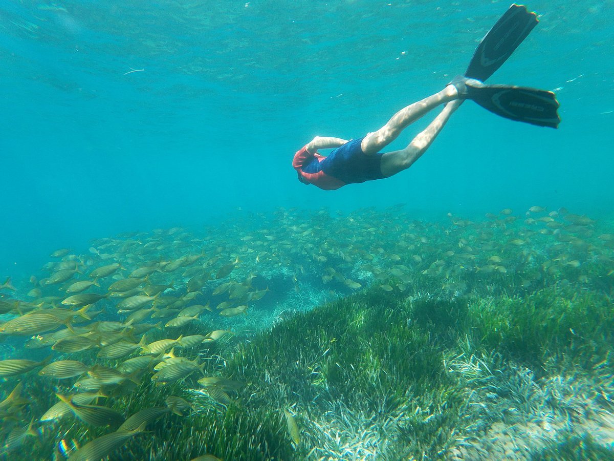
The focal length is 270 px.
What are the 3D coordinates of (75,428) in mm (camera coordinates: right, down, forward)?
(-2847, 2437, 3281)

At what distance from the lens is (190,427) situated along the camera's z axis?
2.86m

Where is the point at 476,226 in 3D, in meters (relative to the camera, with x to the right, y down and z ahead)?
(8.28, -0.21, 13.03)

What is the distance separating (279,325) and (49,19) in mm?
19702

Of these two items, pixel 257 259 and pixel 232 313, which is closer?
pixel 232 313

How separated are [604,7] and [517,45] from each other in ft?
54.7

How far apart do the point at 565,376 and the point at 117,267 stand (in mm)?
9084

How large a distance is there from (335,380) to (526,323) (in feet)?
10.5

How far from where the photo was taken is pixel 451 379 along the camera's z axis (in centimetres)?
385

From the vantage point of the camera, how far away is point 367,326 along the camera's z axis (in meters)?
5.21

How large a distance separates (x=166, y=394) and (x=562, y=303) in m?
7.21

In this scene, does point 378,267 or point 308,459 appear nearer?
point 308,459

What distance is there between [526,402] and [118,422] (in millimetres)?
4768

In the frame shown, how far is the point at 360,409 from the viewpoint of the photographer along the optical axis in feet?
11.6

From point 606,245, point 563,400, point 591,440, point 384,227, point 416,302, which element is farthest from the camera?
point 384,227

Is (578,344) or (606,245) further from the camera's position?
(606,245)

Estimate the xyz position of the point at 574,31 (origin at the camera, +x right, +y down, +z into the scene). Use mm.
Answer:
(16127, -11968, 16031)

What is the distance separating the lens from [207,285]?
432 inches

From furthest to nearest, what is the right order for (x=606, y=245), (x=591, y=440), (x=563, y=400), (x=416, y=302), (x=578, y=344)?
(x=606, y=245), (x=416, y=302), (x=578, y=344), (x=563, y=400), (x=591, y=440)

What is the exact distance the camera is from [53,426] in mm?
3561

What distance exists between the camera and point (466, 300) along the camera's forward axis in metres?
6.18

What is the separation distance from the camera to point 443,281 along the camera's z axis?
28.6ft

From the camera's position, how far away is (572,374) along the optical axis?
12.1 ft
